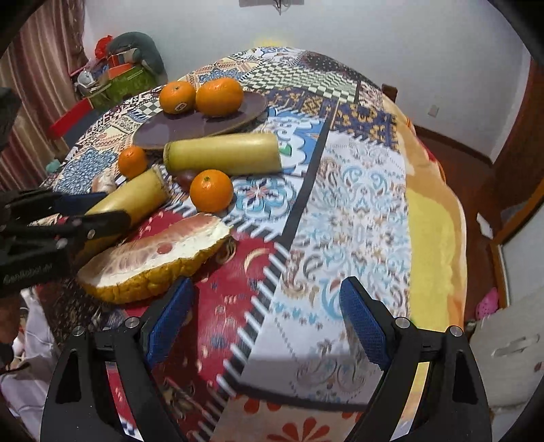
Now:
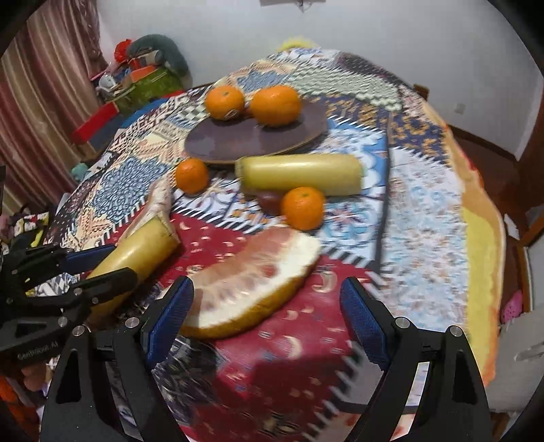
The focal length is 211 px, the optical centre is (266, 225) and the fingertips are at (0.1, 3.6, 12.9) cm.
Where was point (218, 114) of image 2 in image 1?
[169, 108]
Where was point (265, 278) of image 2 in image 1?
[157, 254]
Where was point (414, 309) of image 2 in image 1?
[334, 288]
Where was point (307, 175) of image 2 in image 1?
[224, 154]
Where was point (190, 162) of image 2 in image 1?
[131, 148]
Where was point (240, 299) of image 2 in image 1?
[131, 269]
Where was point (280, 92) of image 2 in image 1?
[222, 83]
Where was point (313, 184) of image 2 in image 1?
[230, 162]
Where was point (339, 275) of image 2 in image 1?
[241, 247]
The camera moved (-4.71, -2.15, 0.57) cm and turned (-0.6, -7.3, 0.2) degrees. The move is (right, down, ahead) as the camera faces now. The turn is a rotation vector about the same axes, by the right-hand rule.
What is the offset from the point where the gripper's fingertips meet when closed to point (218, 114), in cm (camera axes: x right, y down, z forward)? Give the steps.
In image 1: (169, 108)
Lens distortion: too large to triangulate
Estimated depth ~ 27.9 cm
Right of the camera ~ -7.1 cm
Down from the camera ~ -16.6 cm
From the fingertips = (right, down, depth) - fingertips = (-7.1, -16.6, 27.9) - (0.1, 3.6, 12.9) = (-7.2, -20.2, 15.0) cm
If I closed now, would that point be between the fingertips? no
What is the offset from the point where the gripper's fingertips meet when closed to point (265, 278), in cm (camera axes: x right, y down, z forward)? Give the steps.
In image 1: (157, 254)
Lens distortion: too large to triangulate
Estimated depth ~ 11.9 cm
Right of the camera = (x - centre x) * depth / focal length = (265 - 266) * 11.9 / 211 = -0.1 cm
Down from the camera = (y - centre y) * depth / focal length = (278 - 225) * 11.9 / 211 = 3.0 cm
From the fingertips = (right, down, depth) - fingertips = (-0.1, 3.0, 11.9) - (0.1, 3.6, 12.9) = (-0.2, -0.6, -1.0) cm
If I closed now, would that point be between the fingertips? yes
